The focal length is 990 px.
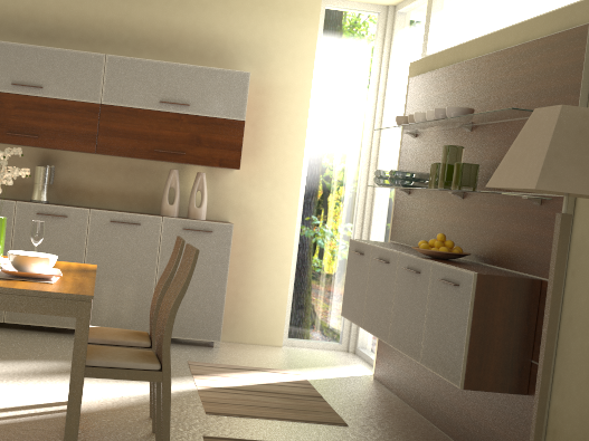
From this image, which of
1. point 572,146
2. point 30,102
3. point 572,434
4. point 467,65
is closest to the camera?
point 572,146

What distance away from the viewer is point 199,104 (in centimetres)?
787

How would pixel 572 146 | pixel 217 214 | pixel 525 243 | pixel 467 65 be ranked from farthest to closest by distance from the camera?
pixel 217 214
pixel 467 65
pixel 525 243
pixel 572 146

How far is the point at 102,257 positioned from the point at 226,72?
1779mm

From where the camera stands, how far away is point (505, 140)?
552cm

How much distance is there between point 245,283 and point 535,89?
12.3 feet

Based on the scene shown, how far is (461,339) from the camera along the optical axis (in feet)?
16.1

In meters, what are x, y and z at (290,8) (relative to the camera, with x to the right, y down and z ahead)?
(-0.04, -1.77, 8.31)

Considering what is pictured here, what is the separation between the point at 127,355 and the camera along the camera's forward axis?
4568 millimetres

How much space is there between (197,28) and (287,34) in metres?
0.76

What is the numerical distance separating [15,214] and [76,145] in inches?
28.6

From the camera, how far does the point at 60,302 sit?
13.7ft

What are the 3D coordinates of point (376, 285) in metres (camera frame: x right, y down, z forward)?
(0.52, 0.42, 6.45)

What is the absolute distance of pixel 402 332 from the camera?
5.81m

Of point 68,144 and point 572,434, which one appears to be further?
point 68,144

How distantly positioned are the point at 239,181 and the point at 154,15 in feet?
5.05

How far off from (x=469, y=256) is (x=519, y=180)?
1.86 metres

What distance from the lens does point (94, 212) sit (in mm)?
7758

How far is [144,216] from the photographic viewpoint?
25.7 feet

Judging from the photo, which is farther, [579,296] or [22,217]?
[22,217]

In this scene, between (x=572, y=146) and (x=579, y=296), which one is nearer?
(x=572, y=146)

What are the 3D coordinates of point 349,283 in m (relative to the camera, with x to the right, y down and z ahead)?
(0.39, 0.45, 7.13)

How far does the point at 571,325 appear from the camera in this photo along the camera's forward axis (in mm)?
4643
